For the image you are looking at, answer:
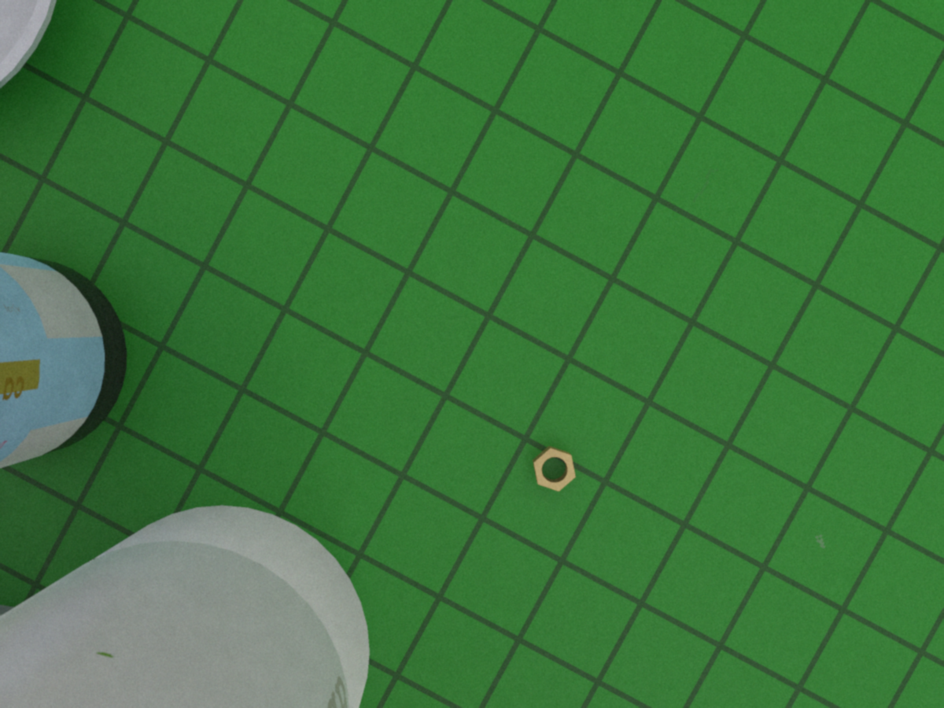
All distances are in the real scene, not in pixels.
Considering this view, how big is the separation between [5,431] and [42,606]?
4.4 centimetres

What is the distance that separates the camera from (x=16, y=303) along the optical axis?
19.1 centimetres

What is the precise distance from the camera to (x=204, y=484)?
0.799 feet

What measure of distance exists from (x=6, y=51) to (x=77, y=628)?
155mm

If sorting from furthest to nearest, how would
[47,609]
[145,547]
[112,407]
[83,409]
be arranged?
[112,407]
[83,409]
[145,547]
[47,609]

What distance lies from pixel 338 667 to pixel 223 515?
0.053m

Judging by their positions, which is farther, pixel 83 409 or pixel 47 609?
pixel 83 409

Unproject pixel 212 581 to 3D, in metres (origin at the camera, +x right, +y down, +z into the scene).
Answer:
(-0.050, 0.044, 0.182)

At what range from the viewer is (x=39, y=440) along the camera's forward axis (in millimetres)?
208

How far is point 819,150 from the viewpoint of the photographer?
9.48 inches

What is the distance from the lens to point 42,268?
0.722 feet

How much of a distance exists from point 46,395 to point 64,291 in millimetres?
31

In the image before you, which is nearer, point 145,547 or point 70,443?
point 145,547

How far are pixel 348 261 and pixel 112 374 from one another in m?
0.065

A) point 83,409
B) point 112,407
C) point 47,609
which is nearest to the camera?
point 47,609

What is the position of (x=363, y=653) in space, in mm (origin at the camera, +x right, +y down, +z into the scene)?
(-27, 74, 235)

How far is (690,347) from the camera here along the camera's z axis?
0.795 ft

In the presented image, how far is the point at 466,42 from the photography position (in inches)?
9.45

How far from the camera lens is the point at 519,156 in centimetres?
24.1

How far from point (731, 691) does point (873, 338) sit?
9.8 cm

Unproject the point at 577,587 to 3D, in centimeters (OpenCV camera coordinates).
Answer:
(2.7, 6.0, 24.4)

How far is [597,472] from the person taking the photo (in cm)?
24.3

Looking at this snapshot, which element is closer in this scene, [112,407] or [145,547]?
[145,547]
